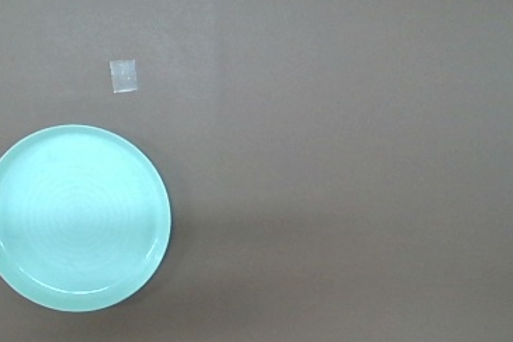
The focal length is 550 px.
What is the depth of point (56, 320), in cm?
55.9
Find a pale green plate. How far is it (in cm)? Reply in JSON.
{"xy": [76, 210], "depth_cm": 54.5}
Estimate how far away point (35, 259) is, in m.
0.55
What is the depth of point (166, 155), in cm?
54.2
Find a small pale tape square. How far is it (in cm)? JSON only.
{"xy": [122, 71], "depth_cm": 52.8}
